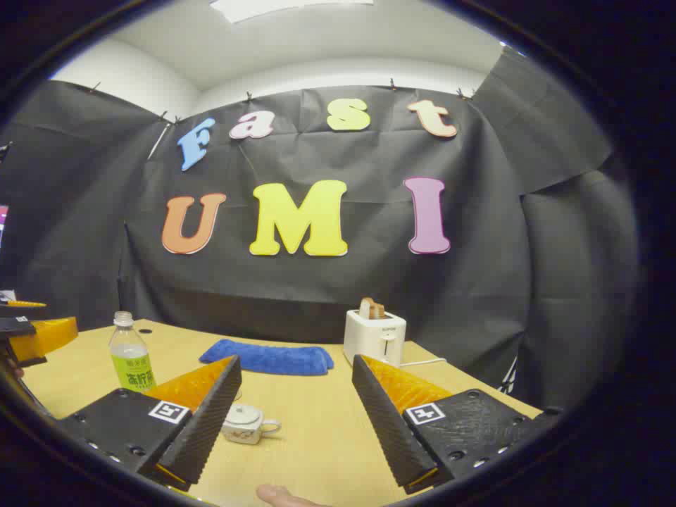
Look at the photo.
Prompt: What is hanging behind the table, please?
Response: Black fabric sheets

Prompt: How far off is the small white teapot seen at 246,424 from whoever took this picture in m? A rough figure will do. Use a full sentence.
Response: Looking through the camera, the small white teapot seen at 246,424 is about 0.19 meters away.

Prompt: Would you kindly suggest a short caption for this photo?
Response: Gripper facing a tabletop with "Fast UMI" sign

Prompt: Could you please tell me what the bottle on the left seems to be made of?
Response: Clear plastic

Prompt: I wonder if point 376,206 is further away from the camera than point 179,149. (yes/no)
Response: No.

